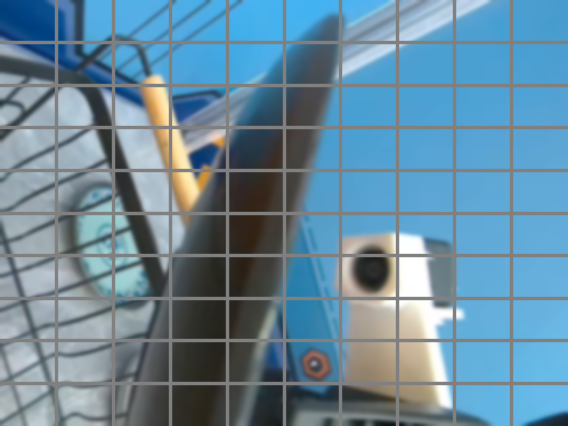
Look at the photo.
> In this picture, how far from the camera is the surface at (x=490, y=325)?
About 26.7 inches from the camera.
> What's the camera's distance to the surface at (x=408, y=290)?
The surface at (x=408, y=290) sits about 9.1 inches away.
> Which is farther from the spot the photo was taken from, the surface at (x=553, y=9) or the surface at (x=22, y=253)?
The surface at (x=553, y=9), I'd say.
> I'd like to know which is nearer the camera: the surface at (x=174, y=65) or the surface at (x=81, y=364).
The surface at (x=81, y=364) is nearer the lens.
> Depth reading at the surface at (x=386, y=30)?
29.1 inches, roughly.
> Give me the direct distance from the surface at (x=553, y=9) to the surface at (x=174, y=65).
I get 18.1 inches.
